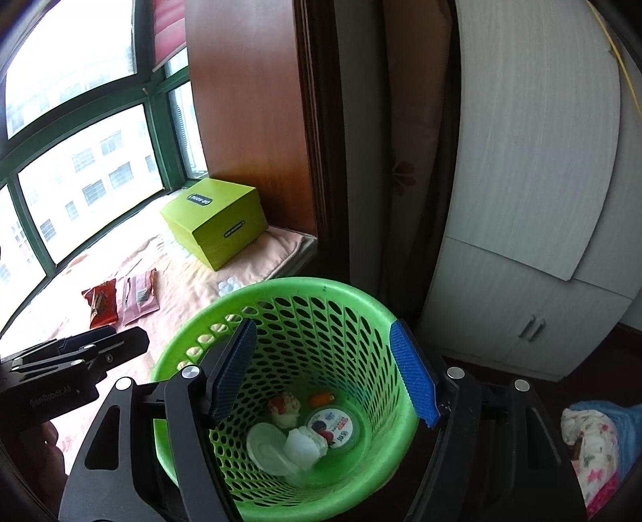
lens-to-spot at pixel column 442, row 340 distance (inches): 29.2
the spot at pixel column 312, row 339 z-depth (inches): 13.3
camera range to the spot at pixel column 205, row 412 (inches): 2.4
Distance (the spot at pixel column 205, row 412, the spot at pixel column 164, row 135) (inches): 39.3
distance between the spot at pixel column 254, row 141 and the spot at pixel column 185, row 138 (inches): 24.8
